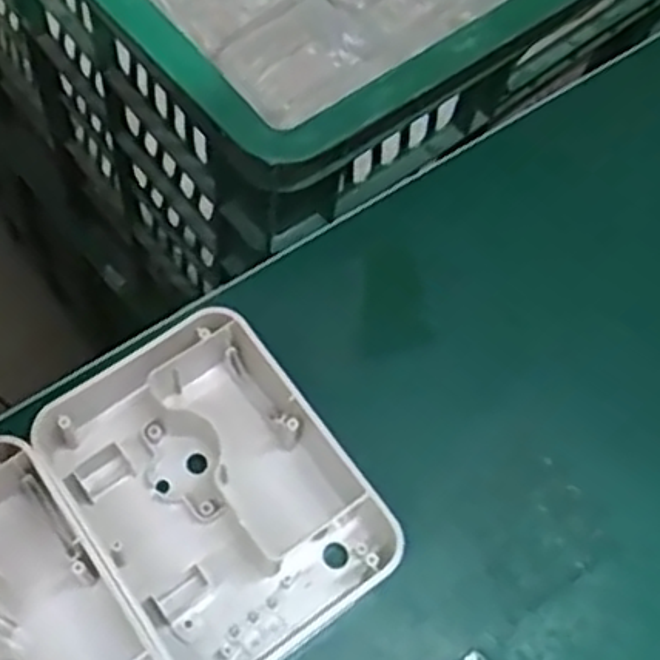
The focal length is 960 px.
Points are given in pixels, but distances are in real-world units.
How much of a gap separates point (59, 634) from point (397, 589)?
5.31 inches

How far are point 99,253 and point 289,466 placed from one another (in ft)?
1.42

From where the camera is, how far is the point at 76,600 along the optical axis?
1.276ft

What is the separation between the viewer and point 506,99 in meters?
0.52

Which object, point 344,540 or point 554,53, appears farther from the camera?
point 554,53

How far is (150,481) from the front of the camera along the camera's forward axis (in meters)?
0.40

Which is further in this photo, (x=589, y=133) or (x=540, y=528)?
(x=589, y=133)

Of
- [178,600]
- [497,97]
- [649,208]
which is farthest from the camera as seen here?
[649,208]

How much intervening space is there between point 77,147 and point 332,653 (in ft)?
1.49

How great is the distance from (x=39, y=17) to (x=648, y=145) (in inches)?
14.89

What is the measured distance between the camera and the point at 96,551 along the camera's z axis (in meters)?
0.35

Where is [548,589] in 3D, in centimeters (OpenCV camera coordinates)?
(8.6, 10.3, 40.4)

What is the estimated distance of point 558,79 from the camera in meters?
0.55

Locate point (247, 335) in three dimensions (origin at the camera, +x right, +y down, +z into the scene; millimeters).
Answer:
(-34, 2, 396)

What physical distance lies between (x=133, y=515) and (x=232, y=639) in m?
0.06

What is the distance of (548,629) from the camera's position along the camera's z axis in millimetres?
397

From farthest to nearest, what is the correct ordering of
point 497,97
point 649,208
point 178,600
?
point 649,208 > point 497,97 > point 178,600

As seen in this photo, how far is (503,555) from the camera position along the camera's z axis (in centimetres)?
40.6

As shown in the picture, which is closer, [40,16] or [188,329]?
[188,329]

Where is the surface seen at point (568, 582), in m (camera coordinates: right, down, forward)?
(0.095, 0.100, 0.407)

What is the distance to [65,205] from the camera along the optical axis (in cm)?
79.2

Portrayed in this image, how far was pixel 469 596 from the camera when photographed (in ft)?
1.30

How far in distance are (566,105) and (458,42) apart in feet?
0.53
